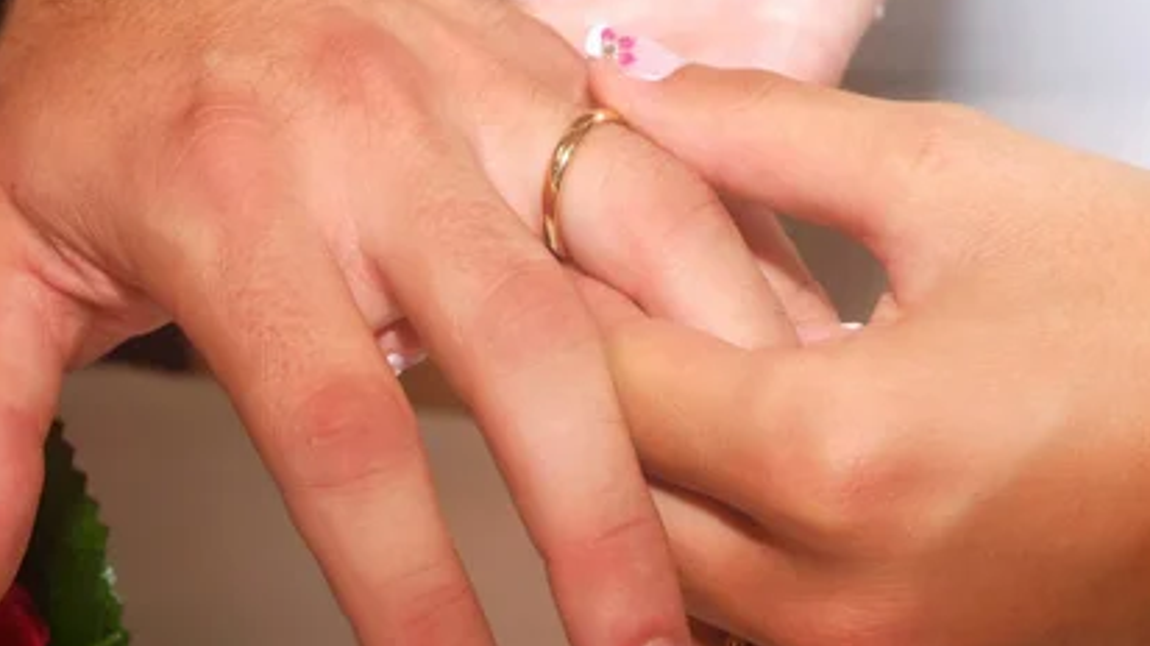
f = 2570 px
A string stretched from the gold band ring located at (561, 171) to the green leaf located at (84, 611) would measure 4.5 inches.
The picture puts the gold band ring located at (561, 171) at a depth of 15.6 inches.
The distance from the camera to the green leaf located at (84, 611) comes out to 17.1 inches.
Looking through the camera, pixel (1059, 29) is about 20.7 inches away.
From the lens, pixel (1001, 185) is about 14.5 inches away.
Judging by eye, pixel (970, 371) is 13.9 inches from the camera.
